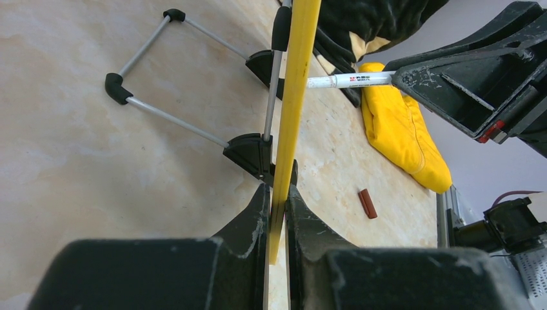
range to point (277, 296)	21 cm.
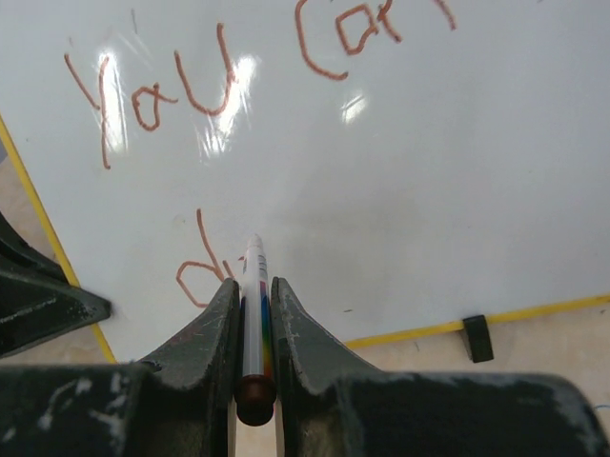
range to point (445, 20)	19 cm.
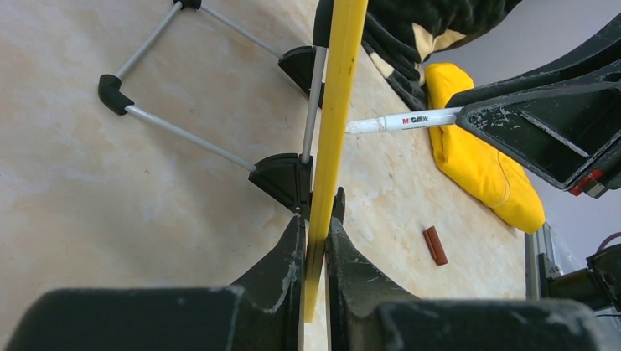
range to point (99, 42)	23 cm.
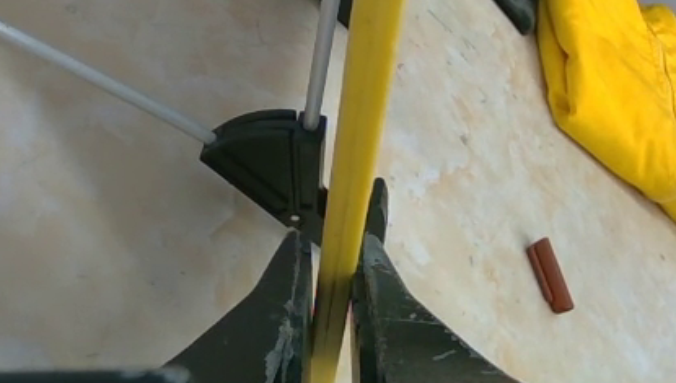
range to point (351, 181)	11 cm.
